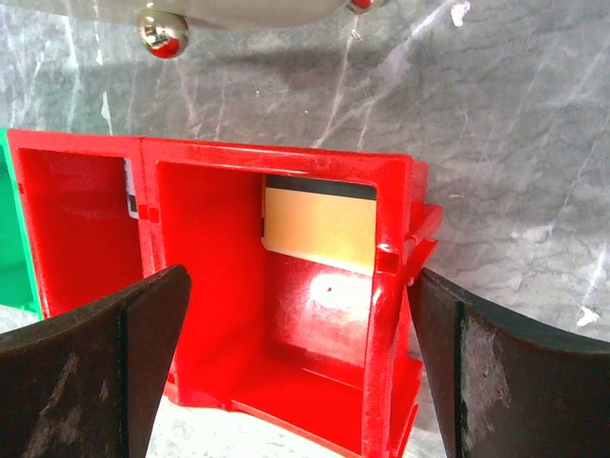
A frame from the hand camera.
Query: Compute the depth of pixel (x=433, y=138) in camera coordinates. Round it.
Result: roughly 18 cm
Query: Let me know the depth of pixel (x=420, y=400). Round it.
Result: roughly 22 cm
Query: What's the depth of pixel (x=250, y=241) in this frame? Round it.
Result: roughly 23 cm
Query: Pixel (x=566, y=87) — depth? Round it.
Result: roughly 15 cm
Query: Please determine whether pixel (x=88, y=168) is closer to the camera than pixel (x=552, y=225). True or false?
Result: false
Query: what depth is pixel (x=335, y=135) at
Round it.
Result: roughly 21 cm
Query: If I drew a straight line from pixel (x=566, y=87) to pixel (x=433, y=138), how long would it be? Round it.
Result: roughly 6 cm
